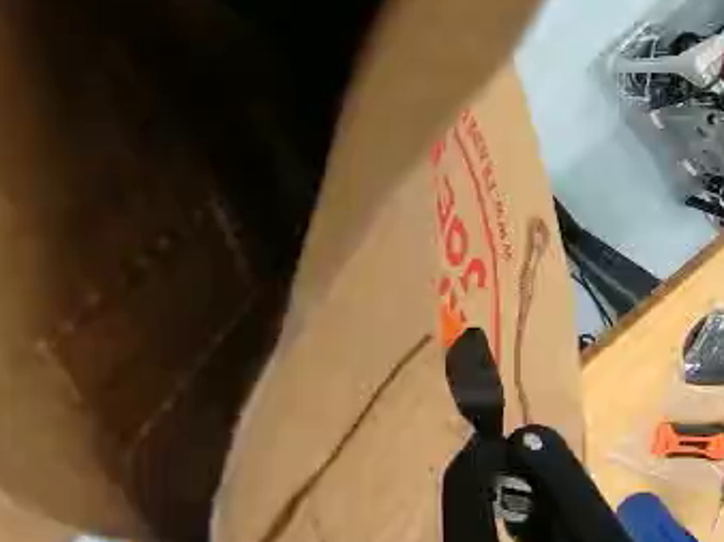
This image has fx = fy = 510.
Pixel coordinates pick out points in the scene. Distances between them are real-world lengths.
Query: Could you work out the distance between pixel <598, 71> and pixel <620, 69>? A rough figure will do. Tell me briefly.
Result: Around 14 centimeters, point to point.
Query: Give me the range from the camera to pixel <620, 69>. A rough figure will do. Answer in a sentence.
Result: Its depth is about 93 centimeters.
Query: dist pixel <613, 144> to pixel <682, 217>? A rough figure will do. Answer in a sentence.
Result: My estimate is 27 centimeters.
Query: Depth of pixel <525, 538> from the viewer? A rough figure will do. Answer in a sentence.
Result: That's 13 centimeters.
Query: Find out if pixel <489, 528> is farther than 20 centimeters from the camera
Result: No.
